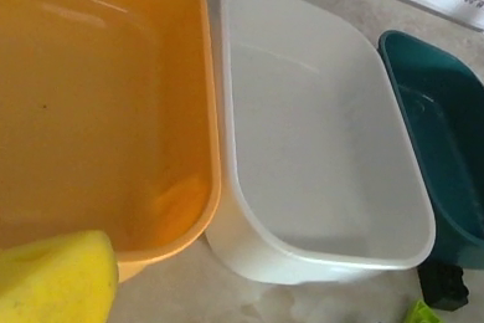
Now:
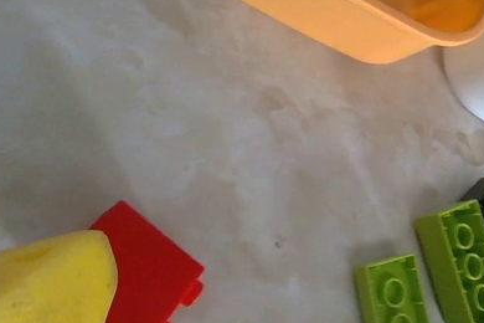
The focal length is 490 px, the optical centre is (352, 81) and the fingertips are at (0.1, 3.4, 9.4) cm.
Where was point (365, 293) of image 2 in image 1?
out of view
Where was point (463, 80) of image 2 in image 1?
[227, 253]
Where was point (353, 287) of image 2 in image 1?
out of view
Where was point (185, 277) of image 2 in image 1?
out of view
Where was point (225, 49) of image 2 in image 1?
out of view
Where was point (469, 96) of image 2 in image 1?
[239, 266]
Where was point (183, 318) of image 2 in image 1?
out of view
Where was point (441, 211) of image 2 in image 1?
out of view
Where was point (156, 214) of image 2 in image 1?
out of view
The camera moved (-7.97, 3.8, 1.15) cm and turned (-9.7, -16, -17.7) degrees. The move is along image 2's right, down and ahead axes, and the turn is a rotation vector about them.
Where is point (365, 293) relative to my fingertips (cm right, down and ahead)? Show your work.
Same point in image 1: out of view, so can't triangulate
Depth ≈ 22.7 cm
Right of the camera = (x - centre x) · depth / focal length = (365 - 352) · 22.7 / 490 = 0.6 cm
Down from the camera = (y - centre y) · depth / focal length = (293 - 81) · 22.7 / 490 = 9.8 cm
Offset = (right, down, depth) - fingertips = (0.6, 9.8, 22.7) - (0.1, 3.4, 9.4) = (0.5, 6.4, 13.3) cm
Between the fingers? no
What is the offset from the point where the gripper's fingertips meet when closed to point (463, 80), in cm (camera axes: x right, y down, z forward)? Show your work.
Same point in image 1: (227, 253)
Lens distortion: small
Corrected for the turn = (227, 253) rotated by (9.7, 16, 17.7) degrees = (336, 138)
Shift in x = 336 - 463 = -127 px
Pixels from centre = 336 - 352 = -16 px
Depth = (focal length · move right - pixels from centre · move ahead) / shift = (490 · (-7.97) - (-16) · 1.15) / (-127) = (-3905.3 - (-18.4)) / (-127) = -3886.9 / (-127) = 30.6 cm
Right of the camera = (x - centre x) · depth / focal length = (463 - 352) · 30.6 / 490 = 6.9 cm
Down from the camera = (y - centre y) · depth / focal length = (80 - 81) · 30.6 / 490 = -0.1 cm
Offset = (right, down, depth) - fingertips = (6.9, -0.1, 30.6) - (0.1, 3.4, 9.4) = (6.8, -3.5, 21.2) cm
Between the fingers? no
